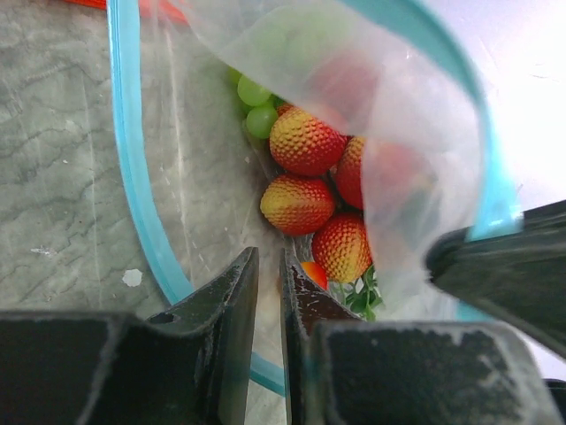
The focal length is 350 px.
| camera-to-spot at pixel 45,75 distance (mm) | 116 |
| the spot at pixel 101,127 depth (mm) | 128 |
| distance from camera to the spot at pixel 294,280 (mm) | 105 |
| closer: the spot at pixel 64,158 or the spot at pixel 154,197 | spot at pixel 64,158 |
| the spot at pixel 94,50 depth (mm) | 133 |
